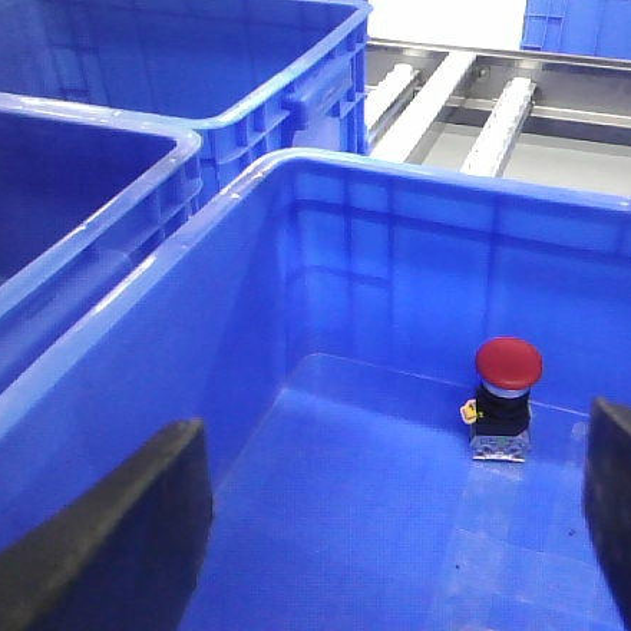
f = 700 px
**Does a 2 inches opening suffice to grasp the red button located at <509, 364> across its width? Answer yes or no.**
yes

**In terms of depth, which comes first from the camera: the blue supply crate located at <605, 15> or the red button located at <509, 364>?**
the red button

